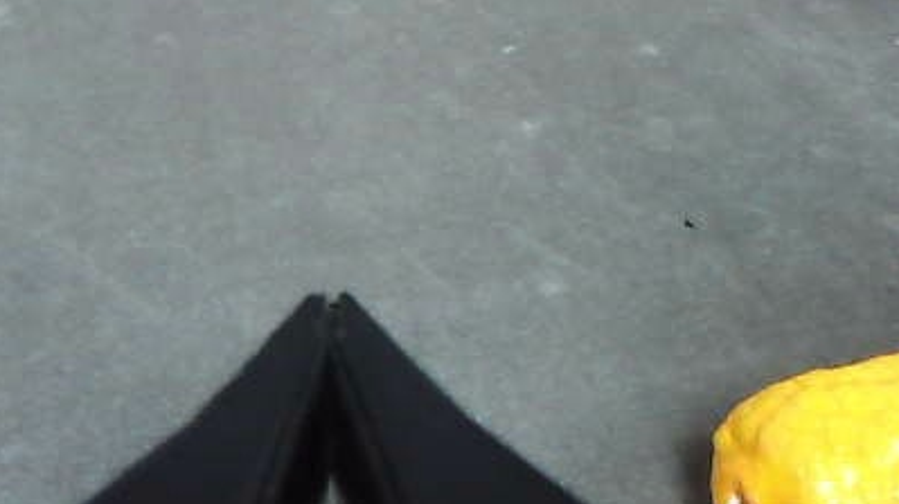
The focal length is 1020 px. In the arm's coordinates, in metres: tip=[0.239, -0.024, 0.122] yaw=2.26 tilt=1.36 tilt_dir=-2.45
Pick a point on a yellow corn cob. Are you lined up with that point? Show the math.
Yellow corn cob: at (888, 448)
Going straight down, the gripper lands: below the picture
Offset right in the picture ≈ 0.108 m
Offset up in the picture ≈ 0.047 m
Picture right, in the arm's axes = (cos(yaw), sin(yaw)) = (cos(2.26), sin(2.26)) = (-0.636, 0.772)
Picture up, in the arm's axes = (-sin(yaw), cos(yaw)) = (-0.772, -0.636)
Move = offset right · picture right + offset up · picture up = 0.108 · (-0.636, 0.772) + 0.047 · (-0.772, -0.636) = (-0.105, 0.053) m
New position = tip + move = (0.239, -0.024) + (-0.105, 0.053) = (0.134, 0.029) m
Length of the move = √((-0.105)² + 0.053²) = 0.118 m
Lined up (within 0.02 m)? 0.118 ≥ 0.02, so no
